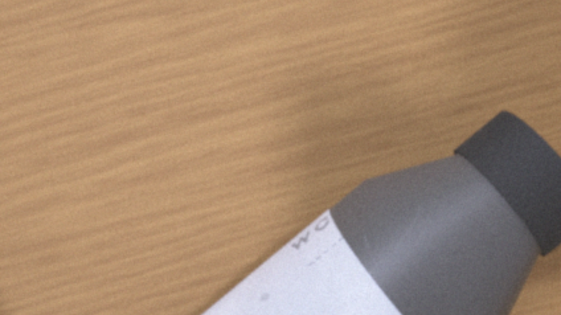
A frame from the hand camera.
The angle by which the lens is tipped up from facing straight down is 7°.
